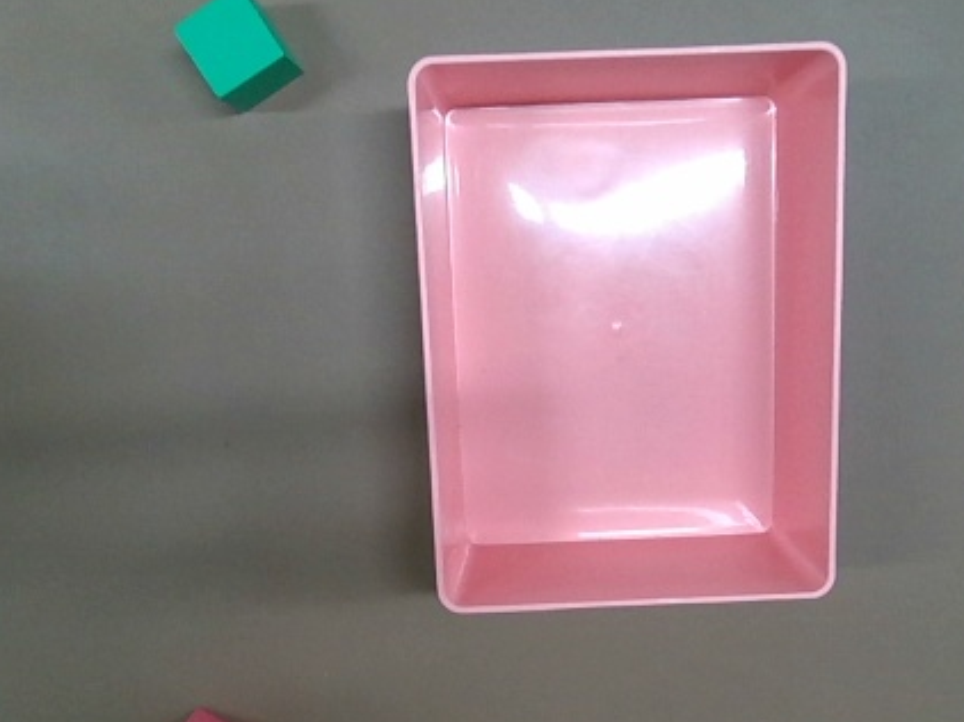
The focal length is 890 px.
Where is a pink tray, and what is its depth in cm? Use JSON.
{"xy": [629, 60], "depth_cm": 49.4}
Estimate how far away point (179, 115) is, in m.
0.58
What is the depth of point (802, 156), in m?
0.54
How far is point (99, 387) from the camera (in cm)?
61.2
